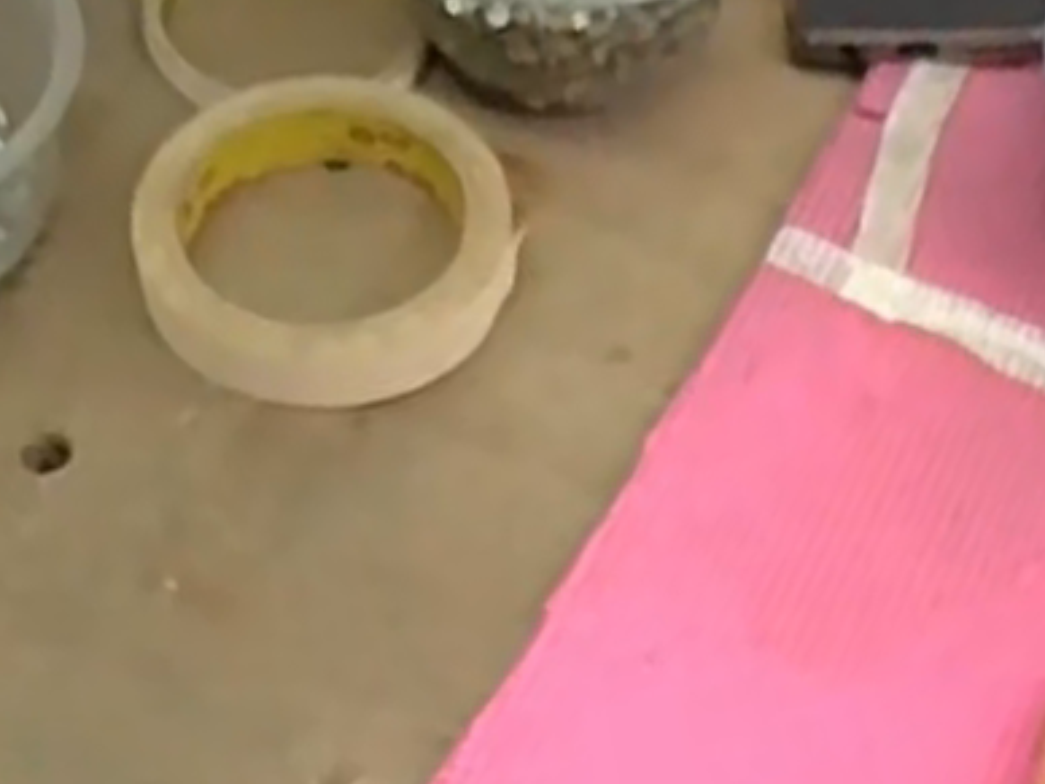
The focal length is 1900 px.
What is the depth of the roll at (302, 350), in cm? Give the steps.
Edge pixels: (129, 235), (522, 235)
Physical span ≈ 10.5 cm
Span in pixels = 522 - 129 = 393 px
Distance from the camera = focal length · physical span / span in pixels = 1900 · 10.5 / 393 = 50.8 cm
